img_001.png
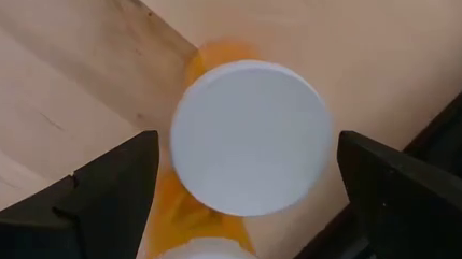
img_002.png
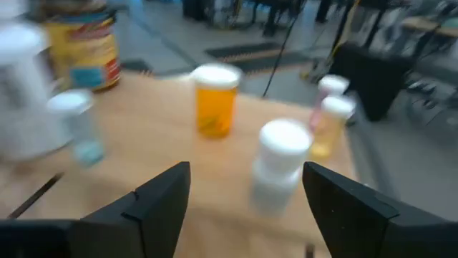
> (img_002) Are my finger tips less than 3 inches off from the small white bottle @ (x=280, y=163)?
yes
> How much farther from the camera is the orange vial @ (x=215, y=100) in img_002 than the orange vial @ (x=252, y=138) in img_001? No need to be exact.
5 inches
